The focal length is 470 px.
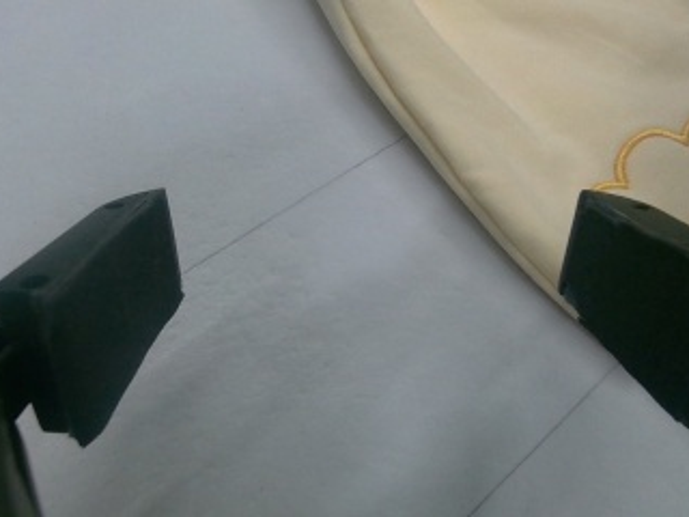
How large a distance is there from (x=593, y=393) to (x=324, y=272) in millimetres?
79

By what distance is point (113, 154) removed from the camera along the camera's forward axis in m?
0.146

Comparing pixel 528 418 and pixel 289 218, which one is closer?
pixel 528 418

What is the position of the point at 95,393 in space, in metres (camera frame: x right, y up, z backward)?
(-0.039, -0.021, -0.072)

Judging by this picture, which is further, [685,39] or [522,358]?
[685,39]

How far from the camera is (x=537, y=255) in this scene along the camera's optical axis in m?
0.132

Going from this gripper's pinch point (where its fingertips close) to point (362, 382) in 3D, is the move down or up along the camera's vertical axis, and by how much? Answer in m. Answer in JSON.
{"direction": "down", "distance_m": 0.030}

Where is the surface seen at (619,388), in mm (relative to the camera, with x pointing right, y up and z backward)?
(74, -35, -126)

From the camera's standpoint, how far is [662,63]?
0.162 m

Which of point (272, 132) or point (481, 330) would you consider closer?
point (481, 330)

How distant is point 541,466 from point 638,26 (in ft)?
0.511

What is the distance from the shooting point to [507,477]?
114mm

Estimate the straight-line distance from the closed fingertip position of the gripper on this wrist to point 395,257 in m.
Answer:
0.027

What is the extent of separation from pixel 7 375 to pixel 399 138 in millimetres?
127

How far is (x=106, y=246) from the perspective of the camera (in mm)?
73

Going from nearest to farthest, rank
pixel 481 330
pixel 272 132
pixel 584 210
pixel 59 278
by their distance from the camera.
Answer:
pixel 59 278 → pixel 584 210 → pixel 481 330 → pixel 272 132

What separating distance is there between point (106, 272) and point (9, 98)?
0.397ft

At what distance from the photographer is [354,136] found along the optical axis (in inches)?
6.13

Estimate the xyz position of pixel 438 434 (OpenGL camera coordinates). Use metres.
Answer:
(0.023, -0.044, -0.117)

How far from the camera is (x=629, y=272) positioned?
77mm

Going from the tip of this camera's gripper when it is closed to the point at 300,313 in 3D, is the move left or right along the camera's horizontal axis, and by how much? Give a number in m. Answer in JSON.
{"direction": "left", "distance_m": 0.020}

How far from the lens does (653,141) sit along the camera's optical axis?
14.5cm

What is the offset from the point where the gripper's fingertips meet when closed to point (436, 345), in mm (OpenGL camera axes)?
(16, -22, -16)

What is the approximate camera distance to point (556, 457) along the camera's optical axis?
117 mm

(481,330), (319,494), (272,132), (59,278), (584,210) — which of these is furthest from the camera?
(272,132)

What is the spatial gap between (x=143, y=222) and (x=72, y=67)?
0.113 m
